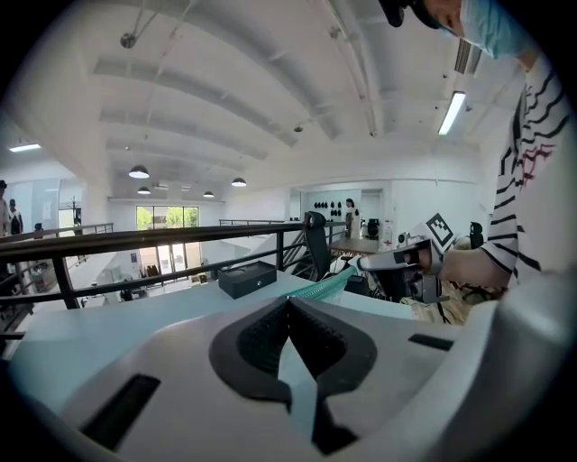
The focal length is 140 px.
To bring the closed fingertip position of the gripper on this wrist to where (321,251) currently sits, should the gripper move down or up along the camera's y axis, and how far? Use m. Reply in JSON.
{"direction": "down", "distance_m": 0.162}

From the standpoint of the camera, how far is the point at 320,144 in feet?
12.879

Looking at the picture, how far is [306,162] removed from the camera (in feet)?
14.090

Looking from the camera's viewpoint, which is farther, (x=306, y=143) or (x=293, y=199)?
(x=293, y=199)

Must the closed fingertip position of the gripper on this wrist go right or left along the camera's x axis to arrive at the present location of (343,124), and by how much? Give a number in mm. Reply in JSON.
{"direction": "right", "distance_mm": 1523}

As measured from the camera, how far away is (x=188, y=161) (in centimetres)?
416.9

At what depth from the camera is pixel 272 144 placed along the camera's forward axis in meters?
4.271

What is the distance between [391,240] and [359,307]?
4275 mm

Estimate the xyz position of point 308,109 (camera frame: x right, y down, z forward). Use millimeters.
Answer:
(481, -2737, 2482)

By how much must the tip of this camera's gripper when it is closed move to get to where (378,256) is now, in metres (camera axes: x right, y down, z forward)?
(0.144, -0.008, 0.093)

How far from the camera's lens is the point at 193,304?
1.355 feet

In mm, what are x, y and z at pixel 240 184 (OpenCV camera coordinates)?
(-1661, -1595, 4507)

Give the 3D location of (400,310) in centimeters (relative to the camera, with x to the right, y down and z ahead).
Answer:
(41.3, 29.6, 36.8)

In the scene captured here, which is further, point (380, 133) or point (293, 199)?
point (293, 199)

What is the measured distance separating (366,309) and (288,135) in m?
4.775

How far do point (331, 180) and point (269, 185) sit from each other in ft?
8.019

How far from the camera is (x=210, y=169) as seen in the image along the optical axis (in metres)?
4.983

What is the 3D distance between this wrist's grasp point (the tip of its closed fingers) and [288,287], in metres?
0.549

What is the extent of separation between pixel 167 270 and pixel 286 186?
6200 millimetres

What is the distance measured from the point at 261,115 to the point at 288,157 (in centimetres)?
184.6

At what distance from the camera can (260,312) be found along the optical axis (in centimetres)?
8.0

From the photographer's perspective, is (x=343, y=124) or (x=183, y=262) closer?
(x=343, y=124)

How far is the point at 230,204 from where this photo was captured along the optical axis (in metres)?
6.521

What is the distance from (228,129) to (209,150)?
1.171 meters

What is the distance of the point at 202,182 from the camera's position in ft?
18.550

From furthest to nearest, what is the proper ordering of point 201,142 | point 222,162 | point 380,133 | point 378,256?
point 222,162 > point 201,142 > point 380,133 > point 378,256

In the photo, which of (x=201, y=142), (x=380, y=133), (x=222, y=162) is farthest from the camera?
(x=222, y=162)
